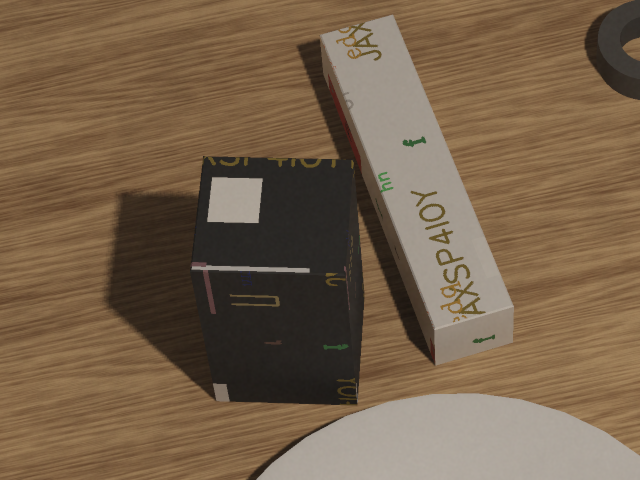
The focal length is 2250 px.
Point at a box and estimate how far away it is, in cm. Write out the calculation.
Position in the image: (417, 191)
Edges: (374, 204), (457, 172)
Apparent size = sqrt((457 - 374)**2 + (204 - 172)**2) = 89 px
Real size ~ 4.9 cm
Distance from the camera = focal length * real size / apparent size = 2250 * 4.9 / 89 = 123.9 cm
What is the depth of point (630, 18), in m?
1.244
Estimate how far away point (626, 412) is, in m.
1.135
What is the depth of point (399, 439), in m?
1.117
